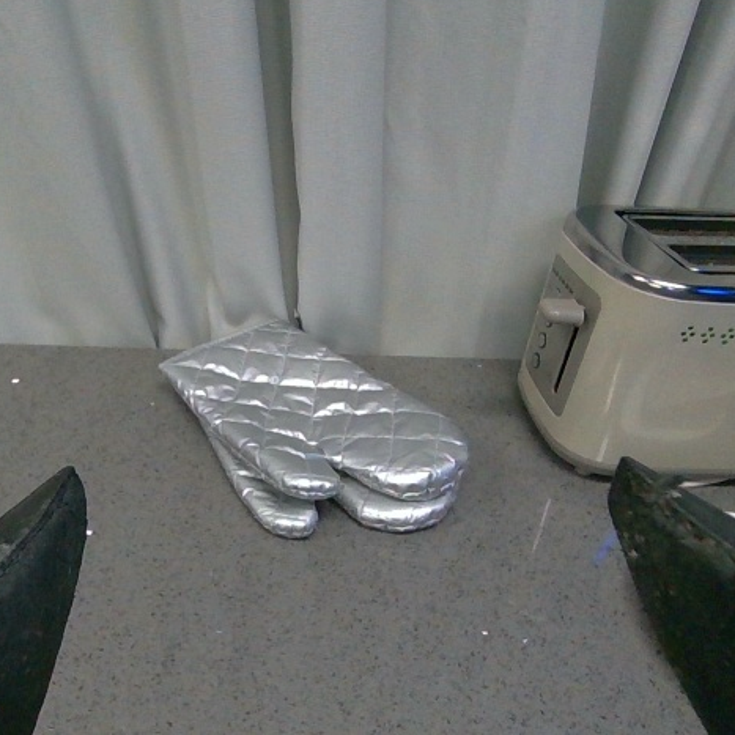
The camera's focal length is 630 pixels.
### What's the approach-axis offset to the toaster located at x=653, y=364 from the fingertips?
Approx. 314 mm.

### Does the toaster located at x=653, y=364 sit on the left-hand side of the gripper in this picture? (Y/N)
N.

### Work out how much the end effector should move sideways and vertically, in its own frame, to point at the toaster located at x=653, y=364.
Right by 261 mm, down by 158 mm.

